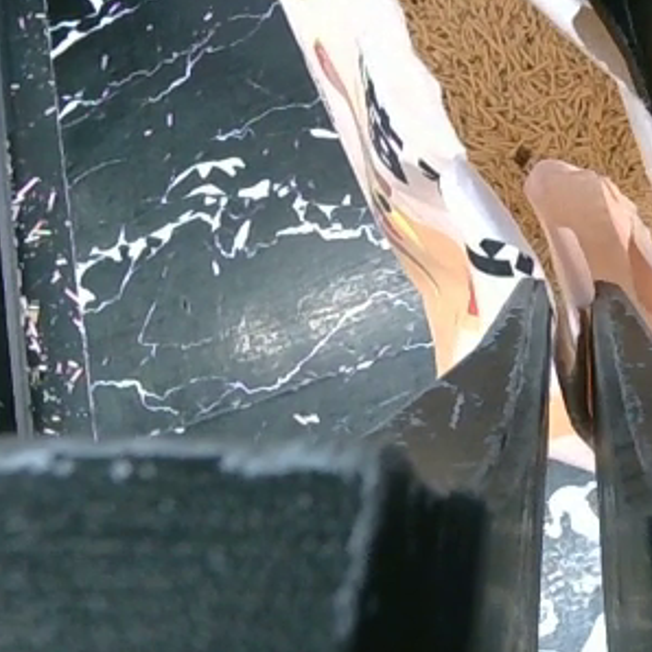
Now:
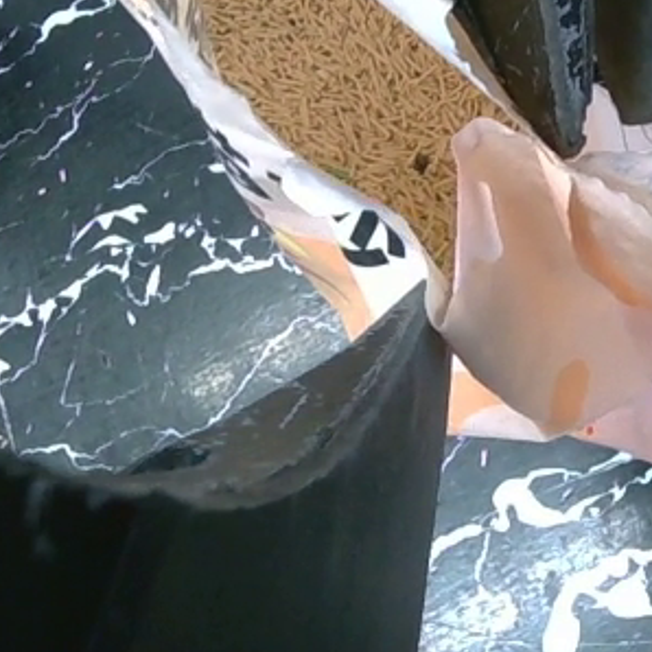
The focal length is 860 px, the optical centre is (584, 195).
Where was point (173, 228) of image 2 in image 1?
[268, 186]
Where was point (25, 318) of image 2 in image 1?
[115, 253]
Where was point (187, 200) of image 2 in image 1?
[284, 160]
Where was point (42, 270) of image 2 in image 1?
[138, 209]
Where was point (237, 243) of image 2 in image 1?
[328, 210]
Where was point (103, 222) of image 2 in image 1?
[202, 170]
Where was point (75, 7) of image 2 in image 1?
out of view
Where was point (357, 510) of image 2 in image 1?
on the gripper
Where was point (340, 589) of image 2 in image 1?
on the gripper
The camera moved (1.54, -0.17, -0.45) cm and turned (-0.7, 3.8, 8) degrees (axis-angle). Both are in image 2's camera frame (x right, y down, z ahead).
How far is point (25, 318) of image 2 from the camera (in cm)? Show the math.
Same point in image 1: (115, 253)
Lens distortion: too large to triangulate
Depth by eye: about 35.8 cm
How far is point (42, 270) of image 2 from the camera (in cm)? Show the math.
Same point in image 1: (138, 209)
Lens distortion: too large to triangulate
Depth by eye: about 36.2 cm
